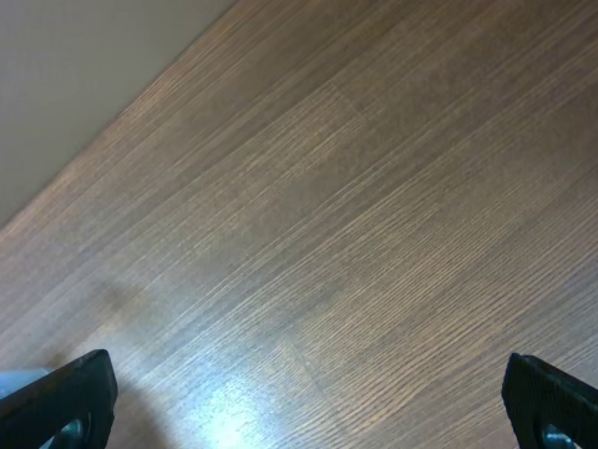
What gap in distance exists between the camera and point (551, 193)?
0.299m

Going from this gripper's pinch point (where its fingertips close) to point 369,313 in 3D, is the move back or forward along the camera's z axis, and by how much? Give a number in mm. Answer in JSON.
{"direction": "forward", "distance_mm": 233}

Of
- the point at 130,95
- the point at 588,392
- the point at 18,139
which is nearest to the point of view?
the point at 588,392

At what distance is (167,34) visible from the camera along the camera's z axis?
1.257 feet

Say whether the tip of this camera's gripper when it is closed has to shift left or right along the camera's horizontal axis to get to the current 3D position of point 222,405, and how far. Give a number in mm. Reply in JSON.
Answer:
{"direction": "left", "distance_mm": 70}

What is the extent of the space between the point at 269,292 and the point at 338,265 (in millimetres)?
65

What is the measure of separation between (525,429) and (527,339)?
242mm

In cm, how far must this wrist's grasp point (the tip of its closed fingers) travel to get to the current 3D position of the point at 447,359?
24.7

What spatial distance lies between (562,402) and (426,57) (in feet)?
1.081

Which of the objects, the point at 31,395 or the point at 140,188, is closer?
the point at 31,395

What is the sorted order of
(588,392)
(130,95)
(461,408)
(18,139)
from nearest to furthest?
1. (588,392)
2. (461,408)
3. (18,139)
4. (130,95)

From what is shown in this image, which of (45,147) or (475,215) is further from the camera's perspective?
(45,147)

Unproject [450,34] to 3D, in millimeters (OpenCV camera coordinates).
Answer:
(131, -164, 340)

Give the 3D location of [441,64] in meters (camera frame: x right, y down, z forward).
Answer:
(0.122, -0.137, 0.338)

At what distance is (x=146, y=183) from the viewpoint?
1.341ft

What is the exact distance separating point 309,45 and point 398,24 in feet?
0.270

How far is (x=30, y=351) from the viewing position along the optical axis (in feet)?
1.382

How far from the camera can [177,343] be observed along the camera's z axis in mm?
374

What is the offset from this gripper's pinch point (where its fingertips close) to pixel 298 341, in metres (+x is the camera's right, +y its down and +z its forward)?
(-0.005, 0.064, 0.247)

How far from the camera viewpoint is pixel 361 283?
33.3 centimetres

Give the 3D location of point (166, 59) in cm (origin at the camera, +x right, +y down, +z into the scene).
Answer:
(-13.2, -16.5, 40.9)

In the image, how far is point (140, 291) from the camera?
394 mm

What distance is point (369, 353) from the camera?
323 millimetres

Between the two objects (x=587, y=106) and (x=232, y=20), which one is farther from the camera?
(x=232, y=20)

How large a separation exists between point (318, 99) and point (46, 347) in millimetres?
364

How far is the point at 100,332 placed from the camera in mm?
400

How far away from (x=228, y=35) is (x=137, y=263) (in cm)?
24.2
